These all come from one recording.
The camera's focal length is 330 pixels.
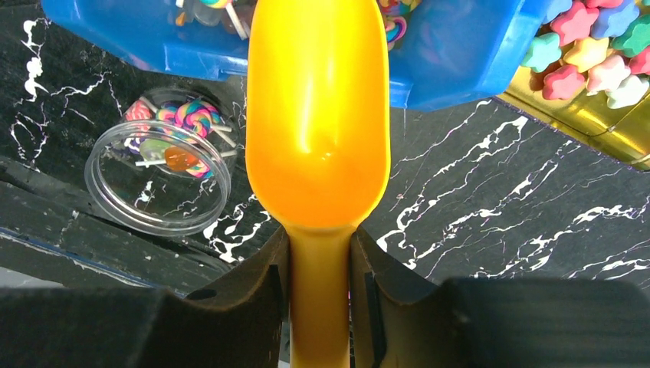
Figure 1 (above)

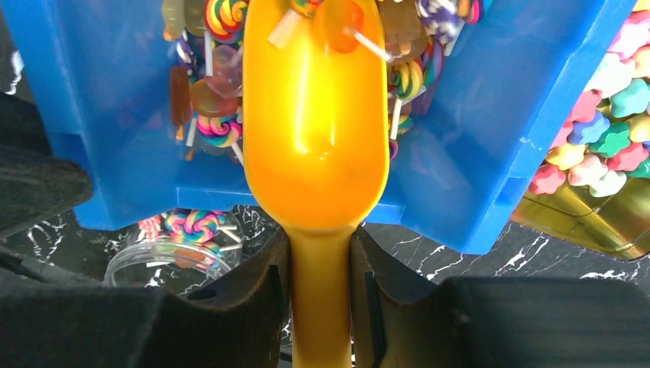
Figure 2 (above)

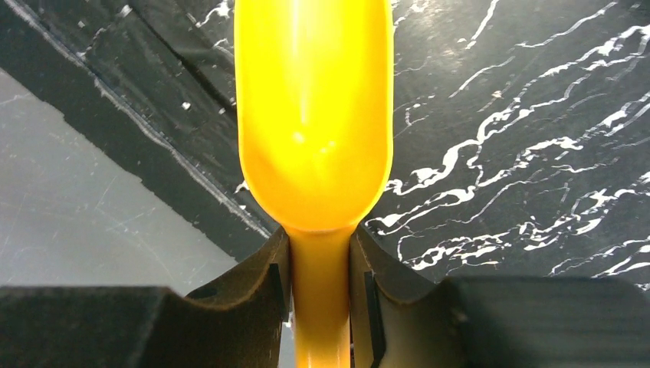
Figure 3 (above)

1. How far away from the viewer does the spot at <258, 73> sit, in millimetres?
It's roughly 131mm from the lens.
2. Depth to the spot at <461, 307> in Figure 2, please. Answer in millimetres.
Roughly 32mm from the viewpoint.
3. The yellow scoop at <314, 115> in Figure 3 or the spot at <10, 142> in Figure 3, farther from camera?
I'd go with the spot at <10, 142> in Figure 3.
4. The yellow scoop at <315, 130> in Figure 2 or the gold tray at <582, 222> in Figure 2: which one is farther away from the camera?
The gold tray sits farther back.
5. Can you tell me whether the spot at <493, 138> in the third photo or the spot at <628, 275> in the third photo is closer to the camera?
The spot at <493, 138> in the third photo is nearer the lens.
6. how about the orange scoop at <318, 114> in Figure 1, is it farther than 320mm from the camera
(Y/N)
N
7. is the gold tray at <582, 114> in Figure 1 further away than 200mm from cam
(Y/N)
Y
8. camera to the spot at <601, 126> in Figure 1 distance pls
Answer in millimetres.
Looks like 246mm.
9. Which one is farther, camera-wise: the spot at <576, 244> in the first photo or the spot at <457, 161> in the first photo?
My answer is the spot at <576, 244> in the first photo.
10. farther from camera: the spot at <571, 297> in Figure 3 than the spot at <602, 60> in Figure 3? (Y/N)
N
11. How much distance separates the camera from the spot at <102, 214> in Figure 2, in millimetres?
Around 111mm.
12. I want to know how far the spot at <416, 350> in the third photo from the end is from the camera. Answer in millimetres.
Looks like 47mm.
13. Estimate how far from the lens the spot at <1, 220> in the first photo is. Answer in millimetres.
Approximately 300mm.
